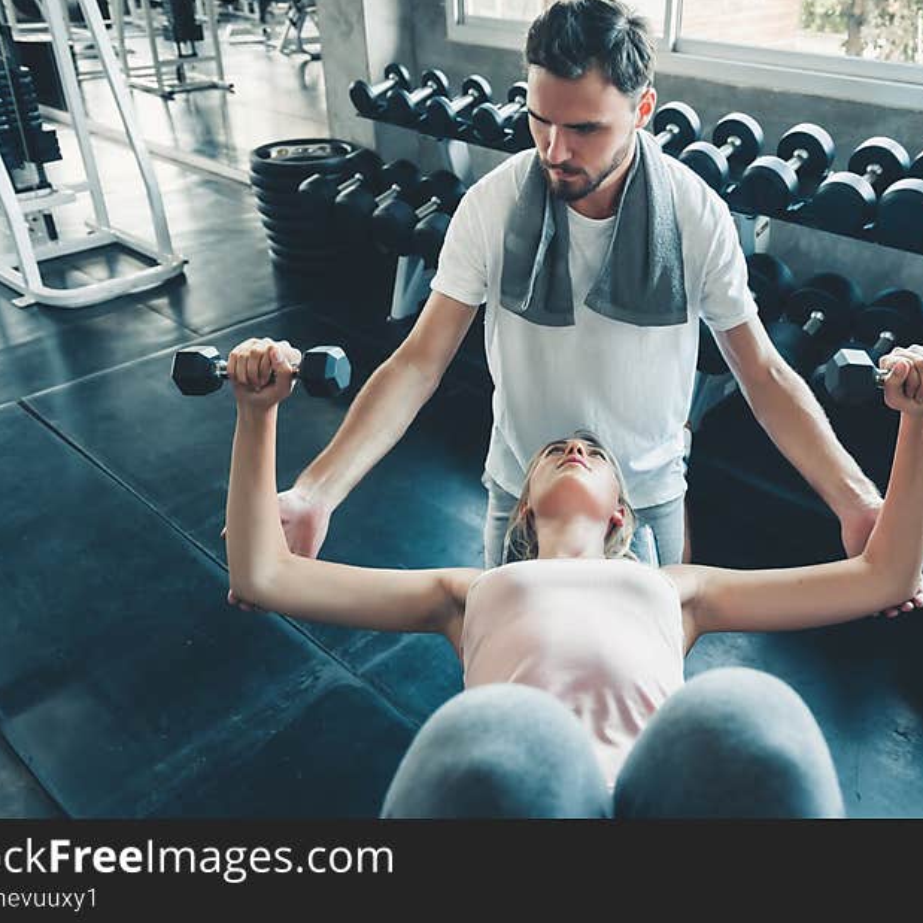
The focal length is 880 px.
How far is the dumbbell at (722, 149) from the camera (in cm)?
297.5
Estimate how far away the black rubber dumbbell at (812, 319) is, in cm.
271.3
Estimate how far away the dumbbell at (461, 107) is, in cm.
349.8
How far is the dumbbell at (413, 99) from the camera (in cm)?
365.9
